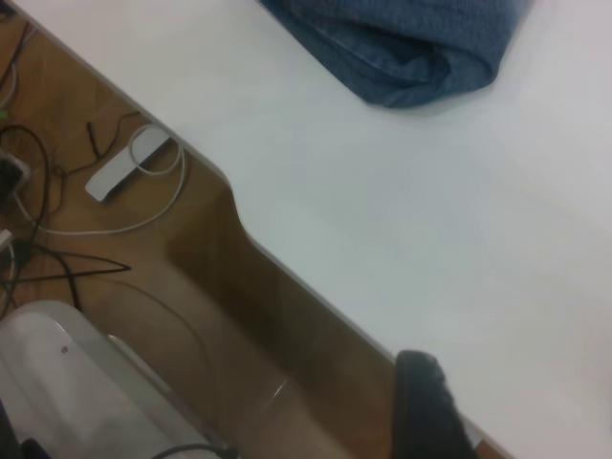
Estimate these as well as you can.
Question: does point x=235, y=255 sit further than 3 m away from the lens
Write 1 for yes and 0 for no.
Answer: 0

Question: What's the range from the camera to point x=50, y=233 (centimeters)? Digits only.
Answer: 145.8

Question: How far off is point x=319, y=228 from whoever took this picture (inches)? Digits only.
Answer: 16.3

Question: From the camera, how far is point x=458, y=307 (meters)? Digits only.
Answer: 0.386

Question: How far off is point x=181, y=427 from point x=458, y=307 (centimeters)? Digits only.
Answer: 42.7

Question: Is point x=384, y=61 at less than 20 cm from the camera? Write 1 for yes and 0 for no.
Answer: 0

